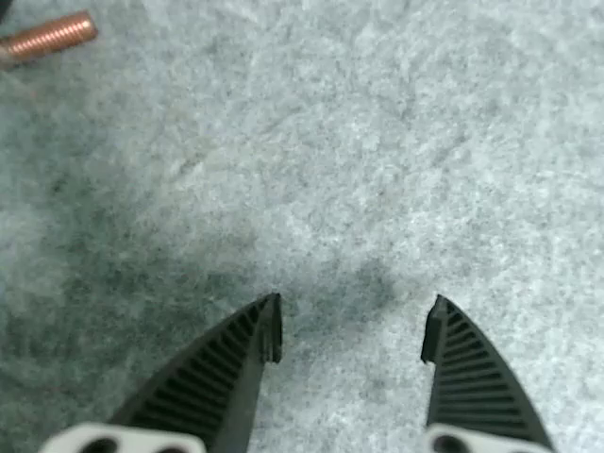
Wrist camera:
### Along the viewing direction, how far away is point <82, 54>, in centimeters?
Point <82, 54> sits about 14.2 centimeters away.

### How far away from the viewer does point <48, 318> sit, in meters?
Estimated at 0.130 meters.

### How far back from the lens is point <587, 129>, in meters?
Roughly 0.147 meters.

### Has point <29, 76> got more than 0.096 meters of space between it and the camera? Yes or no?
yes

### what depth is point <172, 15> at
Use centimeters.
14.6 centimeters, roughly.

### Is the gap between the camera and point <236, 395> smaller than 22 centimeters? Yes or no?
yes

